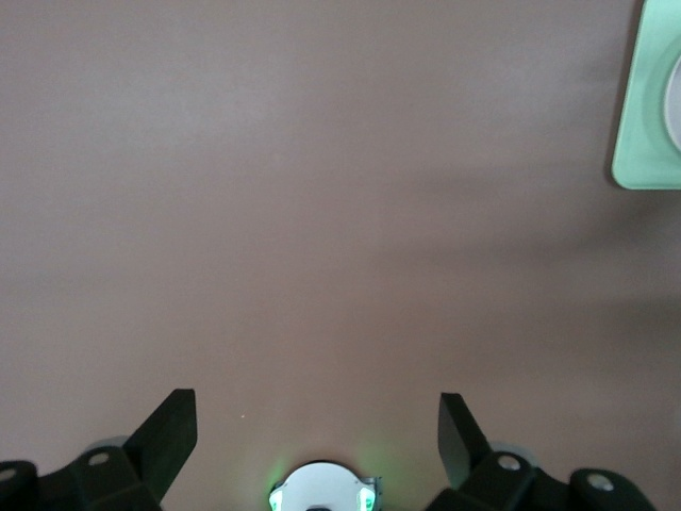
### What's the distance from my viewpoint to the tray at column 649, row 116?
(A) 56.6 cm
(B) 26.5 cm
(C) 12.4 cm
(A)

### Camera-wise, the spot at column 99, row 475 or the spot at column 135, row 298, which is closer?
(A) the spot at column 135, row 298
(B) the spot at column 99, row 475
(B)

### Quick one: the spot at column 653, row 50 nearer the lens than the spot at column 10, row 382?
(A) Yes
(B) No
(A)

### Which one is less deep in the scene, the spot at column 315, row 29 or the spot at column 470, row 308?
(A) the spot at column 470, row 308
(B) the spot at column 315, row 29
(B)

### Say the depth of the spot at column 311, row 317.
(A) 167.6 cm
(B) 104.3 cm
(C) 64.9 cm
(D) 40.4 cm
(C)

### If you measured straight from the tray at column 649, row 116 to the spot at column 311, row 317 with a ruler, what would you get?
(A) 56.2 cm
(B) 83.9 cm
(A)

